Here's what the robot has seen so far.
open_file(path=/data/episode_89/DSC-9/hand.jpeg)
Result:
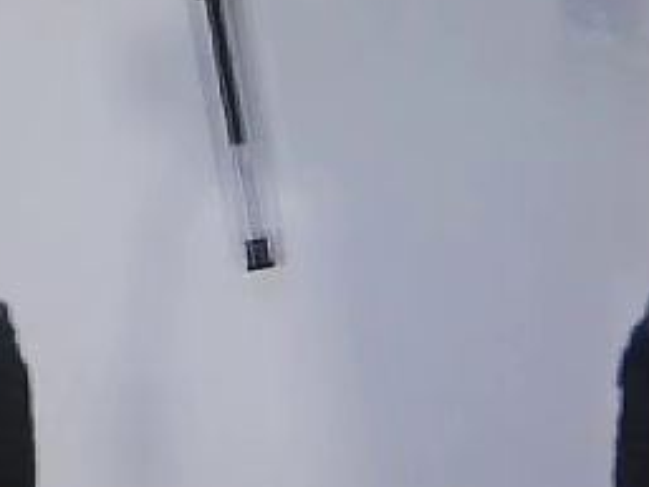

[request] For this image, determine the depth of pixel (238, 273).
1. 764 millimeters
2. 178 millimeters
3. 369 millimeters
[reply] 3
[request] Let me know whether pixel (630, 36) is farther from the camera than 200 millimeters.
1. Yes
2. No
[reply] 1
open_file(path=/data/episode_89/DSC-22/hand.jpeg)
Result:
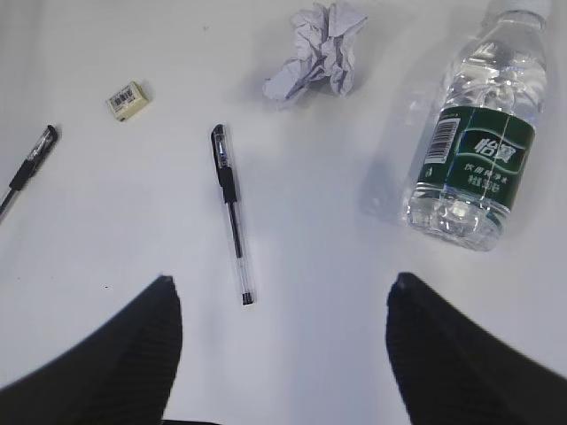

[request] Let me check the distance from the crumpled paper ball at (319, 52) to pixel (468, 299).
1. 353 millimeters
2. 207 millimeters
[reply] 2
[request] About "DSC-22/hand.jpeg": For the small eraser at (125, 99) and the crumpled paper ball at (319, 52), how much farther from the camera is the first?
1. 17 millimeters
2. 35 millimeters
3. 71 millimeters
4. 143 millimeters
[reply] 3
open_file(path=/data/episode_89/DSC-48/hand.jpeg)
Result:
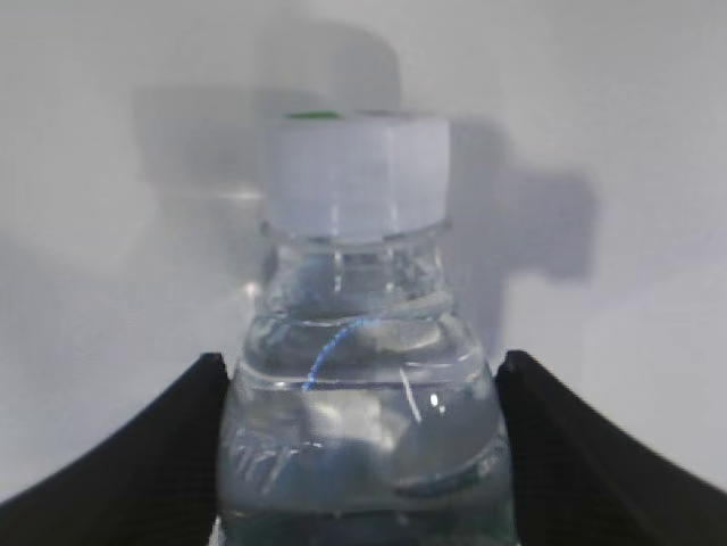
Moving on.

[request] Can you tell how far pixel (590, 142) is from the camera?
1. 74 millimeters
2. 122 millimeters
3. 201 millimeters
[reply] 2
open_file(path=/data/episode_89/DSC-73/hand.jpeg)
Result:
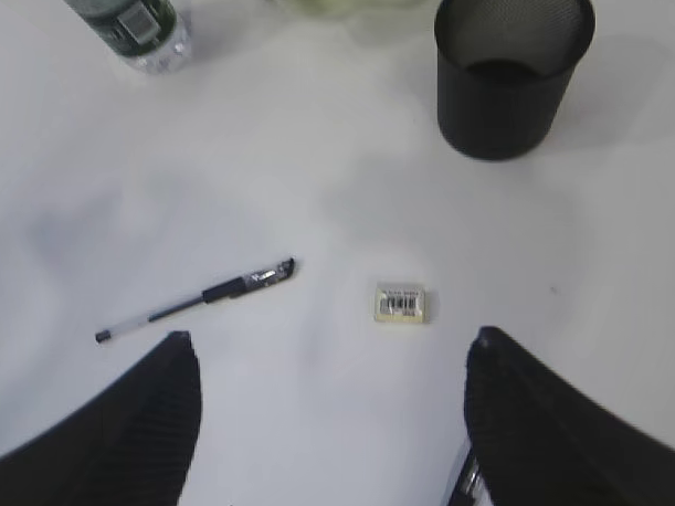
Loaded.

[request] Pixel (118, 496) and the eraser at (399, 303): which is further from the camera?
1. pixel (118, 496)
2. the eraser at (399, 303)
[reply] 2
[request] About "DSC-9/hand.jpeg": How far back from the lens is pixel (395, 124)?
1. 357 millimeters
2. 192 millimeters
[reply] 1
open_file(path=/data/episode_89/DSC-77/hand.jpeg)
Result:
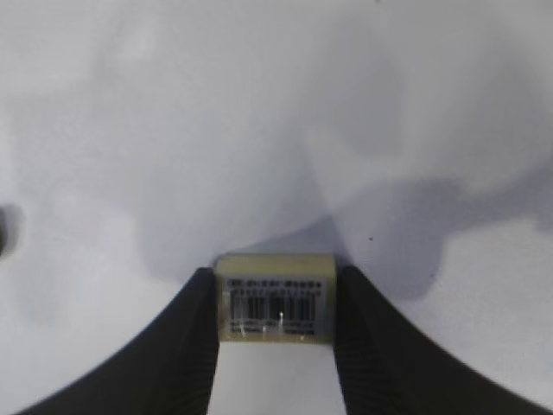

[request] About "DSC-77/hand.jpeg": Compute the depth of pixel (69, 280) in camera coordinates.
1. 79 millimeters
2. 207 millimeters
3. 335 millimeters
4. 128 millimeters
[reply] 4
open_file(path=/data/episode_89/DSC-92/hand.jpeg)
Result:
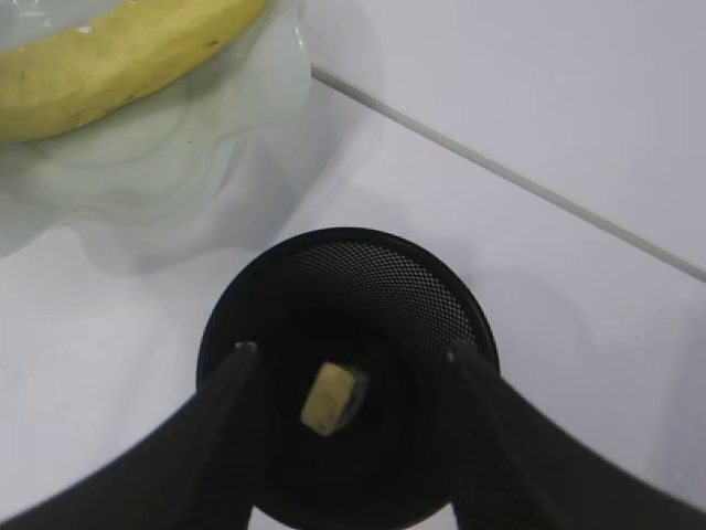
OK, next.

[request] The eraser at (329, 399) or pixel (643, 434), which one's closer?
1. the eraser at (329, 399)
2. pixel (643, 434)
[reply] 1
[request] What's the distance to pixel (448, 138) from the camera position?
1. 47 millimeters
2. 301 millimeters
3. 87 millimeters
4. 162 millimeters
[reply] 2
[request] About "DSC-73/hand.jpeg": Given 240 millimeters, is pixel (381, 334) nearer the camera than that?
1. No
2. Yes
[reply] 1
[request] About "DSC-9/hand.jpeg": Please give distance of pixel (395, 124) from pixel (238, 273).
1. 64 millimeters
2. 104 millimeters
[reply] 1
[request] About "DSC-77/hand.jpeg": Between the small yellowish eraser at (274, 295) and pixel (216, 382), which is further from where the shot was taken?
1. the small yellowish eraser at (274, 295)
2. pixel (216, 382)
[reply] 2
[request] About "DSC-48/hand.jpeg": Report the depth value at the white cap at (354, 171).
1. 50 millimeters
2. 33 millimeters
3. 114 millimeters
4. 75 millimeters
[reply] 3
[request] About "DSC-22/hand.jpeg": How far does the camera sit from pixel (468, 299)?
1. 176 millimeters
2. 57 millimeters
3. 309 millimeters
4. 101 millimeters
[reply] 3
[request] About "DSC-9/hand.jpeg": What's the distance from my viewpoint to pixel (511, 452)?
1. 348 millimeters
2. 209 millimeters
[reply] 1
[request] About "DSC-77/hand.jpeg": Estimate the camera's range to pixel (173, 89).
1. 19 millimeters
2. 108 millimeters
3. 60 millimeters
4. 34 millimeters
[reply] 2
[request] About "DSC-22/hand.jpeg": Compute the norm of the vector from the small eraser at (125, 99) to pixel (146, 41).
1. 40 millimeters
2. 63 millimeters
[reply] 2
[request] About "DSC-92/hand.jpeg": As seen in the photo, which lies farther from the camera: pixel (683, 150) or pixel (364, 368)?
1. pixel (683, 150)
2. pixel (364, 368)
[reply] 1
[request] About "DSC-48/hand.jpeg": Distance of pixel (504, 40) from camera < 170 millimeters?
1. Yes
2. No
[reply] 1
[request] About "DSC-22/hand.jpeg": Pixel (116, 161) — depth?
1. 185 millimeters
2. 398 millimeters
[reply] 2
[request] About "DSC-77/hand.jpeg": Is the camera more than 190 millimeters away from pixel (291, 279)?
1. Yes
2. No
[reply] 2
